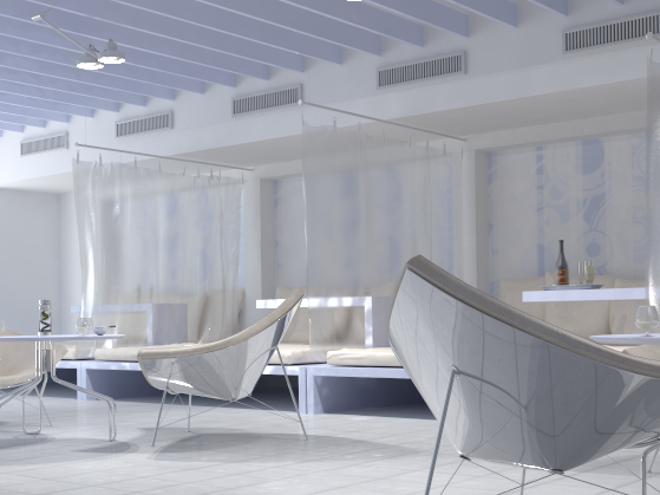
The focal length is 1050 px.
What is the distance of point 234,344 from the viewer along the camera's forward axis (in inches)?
191

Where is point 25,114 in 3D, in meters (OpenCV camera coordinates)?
(-2.72, -1.19, 9.30)

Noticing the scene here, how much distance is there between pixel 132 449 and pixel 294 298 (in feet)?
3.53

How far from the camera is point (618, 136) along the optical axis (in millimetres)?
7761

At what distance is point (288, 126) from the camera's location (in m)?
8.07

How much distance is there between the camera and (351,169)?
7093 millimetres

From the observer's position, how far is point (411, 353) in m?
2.83

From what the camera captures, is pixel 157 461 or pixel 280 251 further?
pixel 280 251

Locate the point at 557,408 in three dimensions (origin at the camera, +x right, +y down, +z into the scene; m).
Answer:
(0.55, 0.39, 2.55)

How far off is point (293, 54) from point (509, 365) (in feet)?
18.6

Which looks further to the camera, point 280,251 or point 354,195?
point 280,251

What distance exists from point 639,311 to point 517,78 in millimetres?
3997

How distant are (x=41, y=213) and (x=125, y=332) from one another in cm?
336

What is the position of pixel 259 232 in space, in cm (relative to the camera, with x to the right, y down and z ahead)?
(-65, -14, 954)

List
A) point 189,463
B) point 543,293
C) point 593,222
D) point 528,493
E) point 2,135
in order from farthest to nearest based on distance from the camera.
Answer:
1. point 2,135
2. point 593,222
3. point 543,293
4. point 189,463
5. point 528,493

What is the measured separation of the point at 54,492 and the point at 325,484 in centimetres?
97

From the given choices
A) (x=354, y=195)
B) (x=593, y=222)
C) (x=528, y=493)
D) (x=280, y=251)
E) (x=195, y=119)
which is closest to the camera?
(x=528, y=493)

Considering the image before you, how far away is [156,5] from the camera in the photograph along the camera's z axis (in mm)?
6319

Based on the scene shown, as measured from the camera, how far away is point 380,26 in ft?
22.8

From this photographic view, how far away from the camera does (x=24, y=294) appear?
1086 cm

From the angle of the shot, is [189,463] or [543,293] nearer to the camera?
[189,463]

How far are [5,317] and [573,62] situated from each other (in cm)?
654

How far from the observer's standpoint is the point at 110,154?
30.6 ft
